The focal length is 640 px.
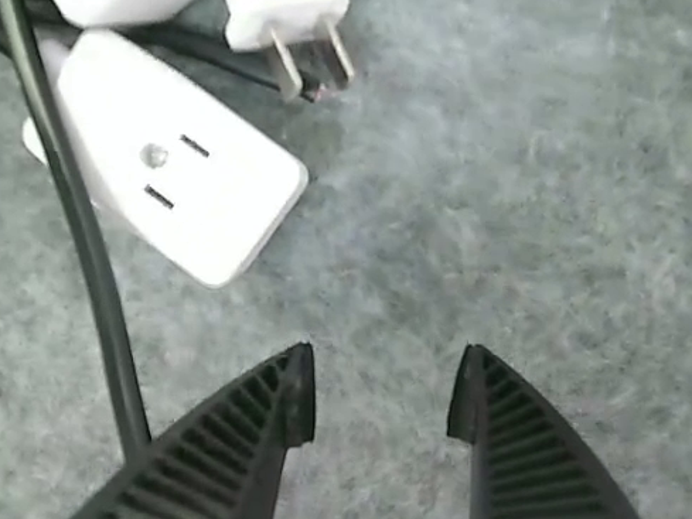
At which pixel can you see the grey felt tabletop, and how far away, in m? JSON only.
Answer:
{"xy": [582, 137], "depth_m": 0.148}

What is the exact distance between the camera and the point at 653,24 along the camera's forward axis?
0.146 meters

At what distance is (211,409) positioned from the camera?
10.6 cm

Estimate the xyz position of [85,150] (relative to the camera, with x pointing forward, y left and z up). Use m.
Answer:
(0.125, 0.050, 0.021)

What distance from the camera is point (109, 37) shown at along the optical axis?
0.408 ft

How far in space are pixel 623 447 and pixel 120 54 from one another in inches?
5.67

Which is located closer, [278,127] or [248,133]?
[248,133]

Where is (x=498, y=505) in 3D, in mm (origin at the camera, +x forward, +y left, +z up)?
(88, -21, -34)

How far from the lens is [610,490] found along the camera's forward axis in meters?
0.089

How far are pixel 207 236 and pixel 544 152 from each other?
0.260 ft

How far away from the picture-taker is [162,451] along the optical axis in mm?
95

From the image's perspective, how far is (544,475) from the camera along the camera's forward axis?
0.092 m

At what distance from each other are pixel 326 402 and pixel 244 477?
0.197ft

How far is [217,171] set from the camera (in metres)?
0.125

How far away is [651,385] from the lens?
154mm

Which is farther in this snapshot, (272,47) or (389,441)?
(389,441)

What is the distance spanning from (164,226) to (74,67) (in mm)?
35
